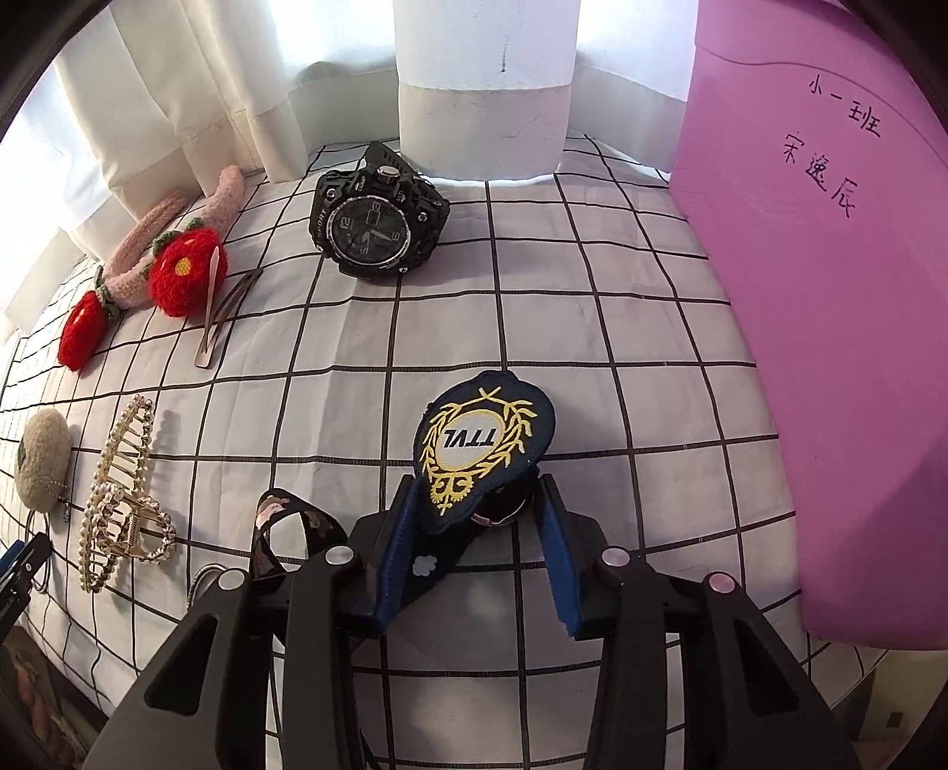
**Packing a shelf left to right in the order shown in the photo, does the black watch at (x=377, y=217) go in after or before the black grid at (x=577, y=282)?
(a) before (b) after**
(a) before

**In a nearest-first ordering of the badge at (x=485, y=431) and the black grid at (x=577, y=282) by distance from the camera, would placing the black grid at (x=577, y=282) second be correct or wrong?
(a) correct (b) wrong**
(a) correct

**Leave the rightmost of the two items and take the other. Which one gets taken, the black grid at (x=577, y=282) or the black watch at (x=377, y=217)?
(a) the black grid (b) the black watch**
(b) the black watch

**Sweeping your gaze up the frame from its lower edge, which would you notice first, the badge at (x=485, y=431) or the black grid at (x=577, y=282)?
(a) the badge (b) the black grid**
(a) the badge

